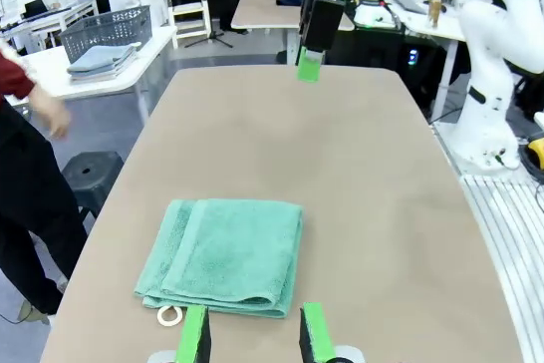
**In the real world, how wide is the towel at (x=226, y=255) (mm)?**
The estimated width of the towel at (x=226, y=255) is 198 millimeters.

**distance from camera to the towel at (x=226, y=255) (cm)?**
The range from the camera to the towel at (x=226, y=255) is 47.4 centimeters.

